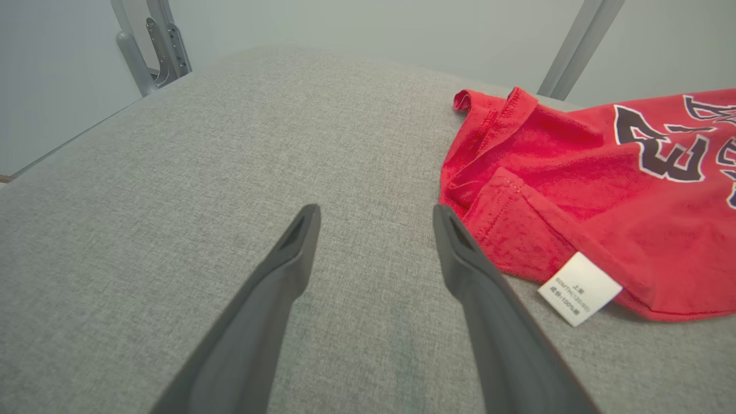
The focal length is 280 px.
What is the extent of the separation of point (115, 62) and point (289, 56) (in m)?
0.606

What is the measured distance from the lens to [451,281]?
84mm

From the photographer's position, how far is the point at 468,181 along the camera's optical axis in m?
0.186

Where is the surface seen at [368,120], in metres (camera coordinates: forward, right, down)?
(0.249, 0.001, -0.069)

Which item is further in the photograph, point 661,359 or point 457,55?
point 457,55

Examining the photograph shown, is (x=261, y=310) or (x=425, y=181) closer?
(x=261, y=310)

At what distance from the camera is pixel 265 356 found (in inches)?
2.58

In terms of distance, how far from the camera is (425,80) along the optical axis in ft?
1.073

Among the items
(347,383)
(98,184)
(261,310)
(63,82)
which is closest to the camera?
(261,310)

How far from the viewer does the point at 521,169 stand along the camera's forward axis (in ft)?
0.631

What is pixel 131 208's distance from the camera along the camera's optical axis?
0.559ft

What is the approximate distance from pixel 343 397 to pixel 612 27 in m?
0.761

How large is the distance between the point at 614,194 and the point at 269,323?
234mm

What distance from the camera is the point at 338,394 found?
119 millimetres

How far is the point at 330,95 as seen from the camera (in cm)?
27.7

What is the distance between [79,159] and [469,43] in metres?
0.667

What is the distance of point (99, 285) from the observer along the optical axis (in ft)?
0.458

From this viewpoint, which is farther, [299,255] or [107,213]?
[107,213]

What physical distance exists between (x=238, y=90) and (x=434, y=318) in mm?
271

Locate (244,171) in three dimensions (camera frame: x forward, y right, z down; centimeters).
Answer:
(19.6, -8.6, -1.8)

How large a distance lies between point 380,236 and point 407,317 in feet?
0.156

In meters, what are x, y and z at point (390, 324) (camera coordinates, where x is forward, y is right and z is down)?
(0.137, 0.011, 0.062)

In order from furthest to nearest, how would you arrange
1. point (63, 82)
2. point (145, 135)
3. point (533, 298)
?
point (63, 82), point (145, 135), point (533, 298)
